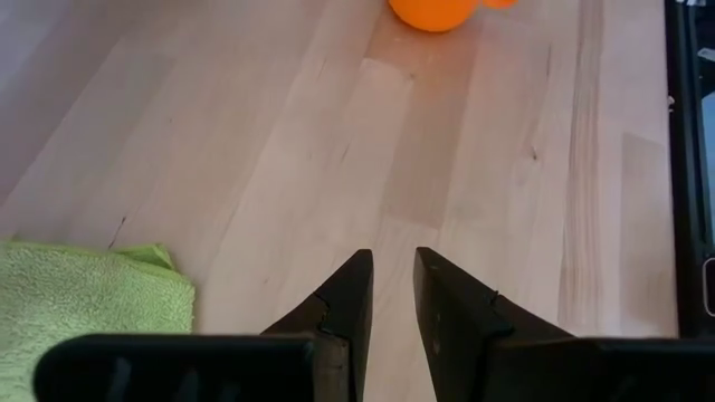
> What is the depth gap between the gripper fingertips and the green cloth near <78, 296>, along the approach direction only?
Approximately 65 mm
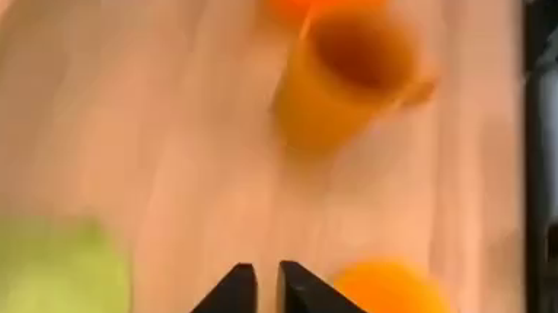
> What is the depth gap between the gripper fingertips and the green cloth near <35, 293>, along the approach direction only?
Approximately 151 mm
